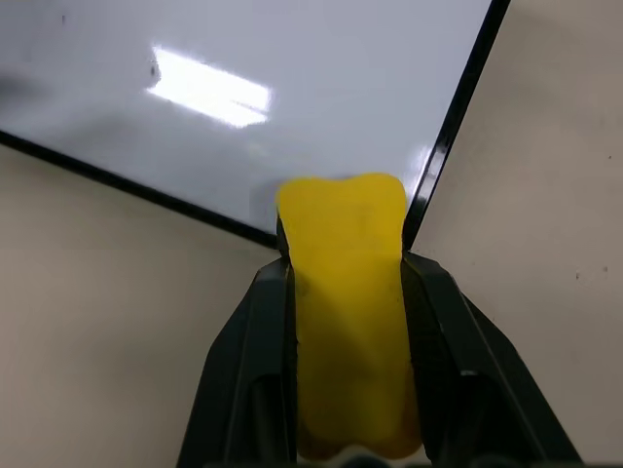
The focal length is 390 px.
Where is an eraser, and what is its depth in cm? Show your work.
Position in the image: (347, 292)
Opposite edges: (340, 179), (358, 445)
Size in the image = √((358 − 340)² + (445 − 179)²) = 267 px
Real size ≈ 6.1 cm
Depth = focal length × real size / size in the image = 390 × 6.1 / 267 = 8.9 cm
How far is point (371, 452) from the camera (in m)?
0.080
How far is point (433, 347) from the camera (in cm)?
6.9
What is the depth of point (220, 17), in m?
0.104
